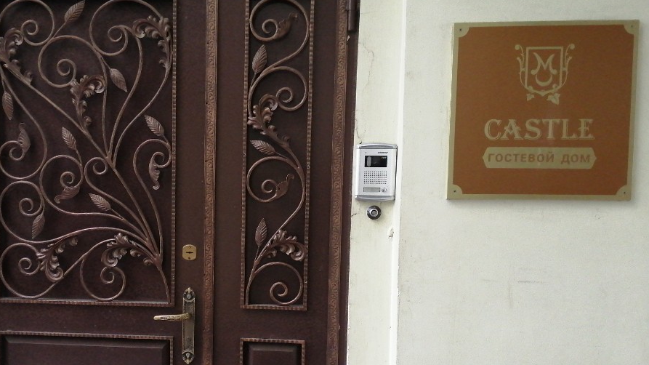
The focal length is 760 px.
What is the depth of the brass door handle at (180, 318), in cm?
260.7
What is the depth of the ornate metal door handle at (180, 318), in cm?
260.7
